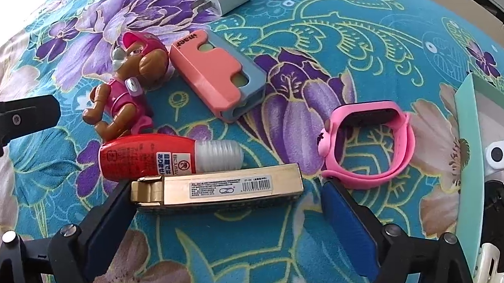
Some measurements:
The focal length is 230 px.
- If this photo were printed on thin paper and viewed from the printed side, on which side would the pink watch located at 369,144 be: left or right?
- right
- To tow the toy dog located at 131,83 over to the pink watch located at 369,144, which way should the robot drag it, right or left?
- right
- To centre the toy dog located at 131,83 in a zoomed-in view, which direction should the image itself be dragged, right or left?
- right
